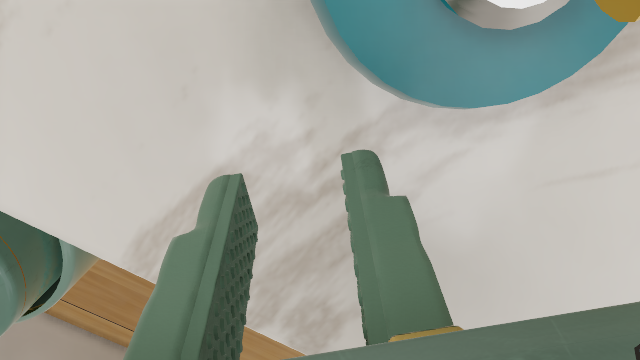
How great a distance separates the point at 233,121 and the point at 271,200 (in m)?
0.039

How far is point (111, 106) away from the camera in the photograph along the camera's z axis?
20.2cm

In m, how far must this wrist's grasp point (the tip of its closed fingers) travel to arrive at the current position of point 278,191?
0.069

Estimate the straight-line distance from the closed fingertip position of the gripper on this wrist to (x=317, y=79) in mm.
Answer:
63

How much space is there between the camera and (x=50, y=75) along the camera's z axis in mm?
195

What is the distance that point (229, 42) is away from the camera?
19.1 cm

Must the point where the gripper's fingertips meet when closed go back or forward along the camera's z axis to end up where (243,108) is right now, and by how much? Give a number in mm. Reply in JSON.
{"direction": "forward", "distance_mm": 51}

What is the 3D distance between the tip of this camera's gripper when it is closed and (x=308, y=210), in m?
0.074

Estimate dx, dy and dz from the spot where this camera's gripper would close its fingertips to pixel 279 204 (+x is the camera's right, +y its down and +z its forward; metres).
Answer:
(-0.011, 0.007, 0.071)

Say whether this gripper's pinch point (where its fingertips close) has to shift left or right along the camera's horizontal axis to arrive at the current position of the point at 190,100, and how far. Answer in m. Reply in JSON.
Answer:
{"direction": "left", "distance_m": 0.044}

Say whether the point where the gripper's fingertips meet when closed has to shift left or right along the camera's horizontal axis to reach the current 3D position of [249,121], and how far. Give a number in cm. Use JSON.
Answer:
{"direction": "left", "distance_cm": 2.2}

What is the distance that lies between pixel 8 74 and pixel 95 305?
1.404m

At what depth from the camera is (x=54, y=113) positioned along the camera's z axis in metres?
0.202

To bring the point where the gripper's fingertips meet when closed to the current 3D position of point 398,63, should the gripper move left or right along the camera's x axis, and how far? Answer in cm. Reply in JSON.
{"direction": "right", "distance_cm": 2.9}

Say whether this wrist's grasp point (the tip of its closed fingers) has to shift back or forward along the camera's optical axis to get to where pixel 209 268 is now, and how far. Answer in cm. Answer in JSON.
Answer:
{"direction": "back", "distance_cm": 4.3}

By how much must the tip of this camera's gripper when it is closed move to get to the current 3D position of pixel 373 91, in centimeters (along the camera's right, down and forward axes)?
(2.8, -3.8, 4.8)

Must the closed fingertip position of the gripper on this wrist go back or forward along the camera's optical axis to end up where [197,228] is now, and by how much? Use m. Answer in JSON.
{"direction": "back", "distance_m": 0.029}

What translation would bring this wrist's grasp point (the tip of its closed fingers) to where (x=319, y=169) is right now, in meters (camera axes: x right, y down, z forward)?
(0.006, -0.008, 0.064)

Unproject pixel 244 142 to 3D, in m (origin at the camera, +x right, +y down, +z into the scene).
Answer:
(-0.031, -0.015, 0.210)

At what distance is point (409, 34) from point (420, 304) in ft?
0.265
